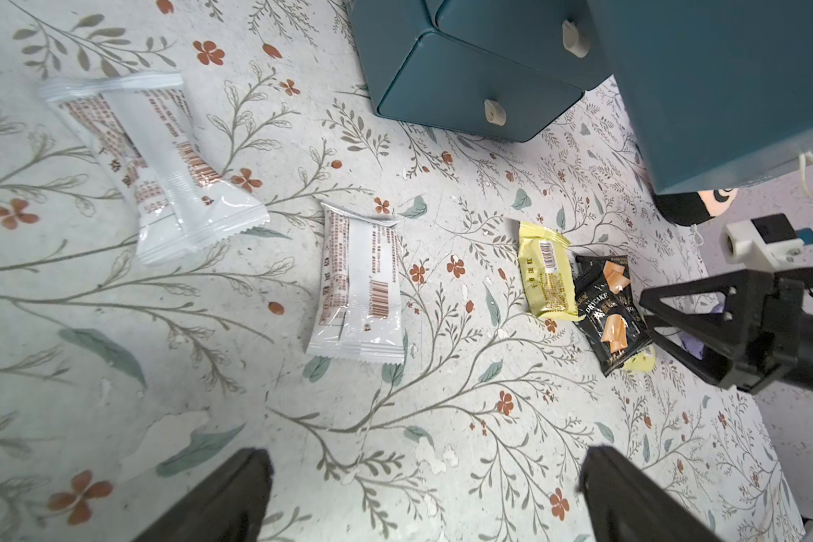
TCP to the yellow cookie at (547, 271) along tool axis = 0.199 m
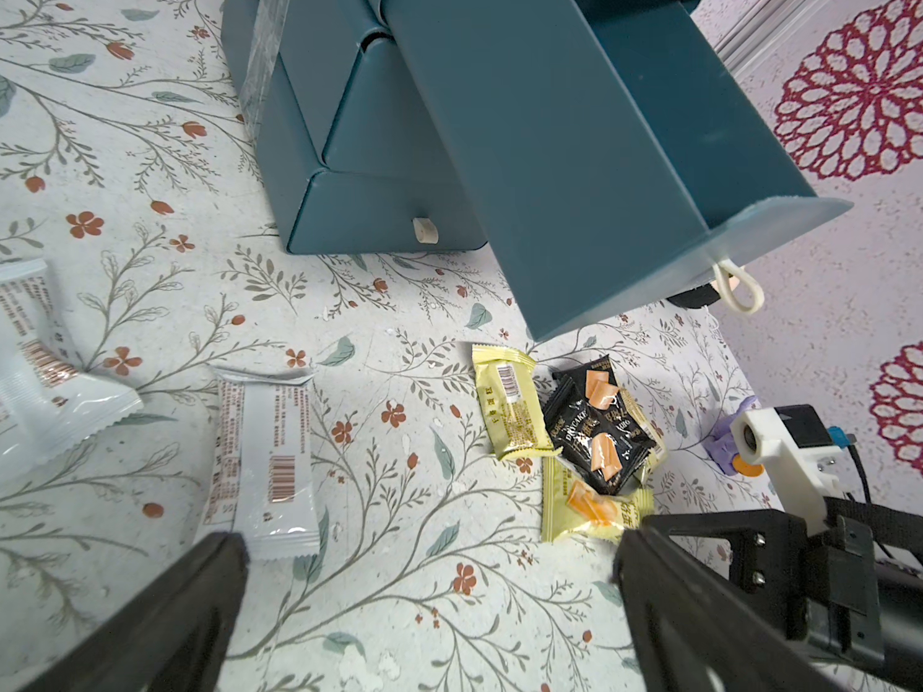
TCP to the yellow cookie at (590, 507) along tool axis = 0.133 m
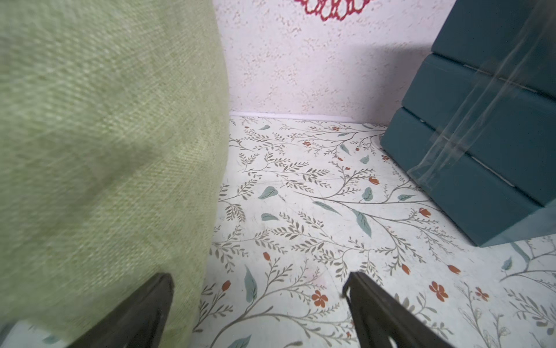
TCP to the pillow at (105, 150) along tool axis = 0.009 m
